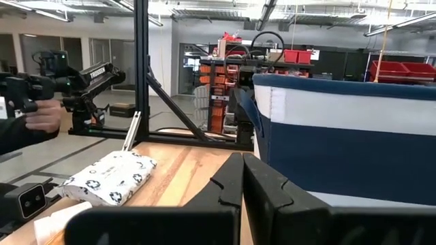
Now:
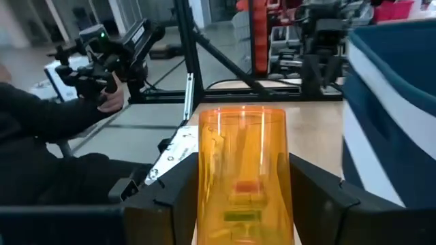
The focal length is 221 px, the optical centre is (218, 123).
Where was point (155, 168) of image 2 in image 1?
[73, 177]
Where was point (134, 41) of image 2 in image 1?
[92, 76]
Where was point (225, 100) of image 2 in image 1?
[167, 141]
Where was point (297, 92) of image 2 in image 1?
[233, 142]
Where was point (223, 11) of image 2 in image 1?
[190, 86]
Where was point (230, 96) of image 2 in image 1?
[172, 138]
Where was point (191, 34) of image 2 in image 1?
[146, 77]
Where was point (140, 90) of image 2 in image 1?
[85, 122]
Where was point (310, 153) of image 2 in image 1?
hidden
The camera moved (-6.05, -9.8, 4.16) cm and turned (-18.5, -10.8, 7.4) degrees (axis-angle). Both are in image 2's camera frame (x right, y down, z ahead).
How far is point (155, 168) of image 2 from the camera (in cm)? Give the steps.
In image 1: (73, 177)
Lens distortion: small
Without the rotation = (73, 177) rotated by (18.5, 10.8, -7.4) degrees = (133, 116)
Parallax in y = 116 - 168 = -52 px
Pixels from centre = 116 - 123 = -7 px
Depth = (focal length * move down - pixels from centre * move ahead) / parallax = (221 * (-9.8) - (-7) * 4.16) / (-52) = (-2165.8 - (-29.12)) / (-52) = -2136.68 / (-52) = 41.1 cm
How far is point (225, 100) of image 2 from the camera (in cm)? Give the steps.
In image 1: (167, 141)
Lens distortion: small
Without the rotation = (167, 141) rotated by (18.5, 10.8, -7.4) degrees = (207, 73)
Parallax in y = 73 - 100 = -27 px
Pixels from centre = 73 - 123 = -50 px
Depth = (focal length * move down - pixels from centre * move ahead) / parallax = (221 * (-9.8) - (-50) * 4.16) / (-27) = (-2165.8 - (-208)) / (-27) = -1957.8 / (-27) = 72.5 cm
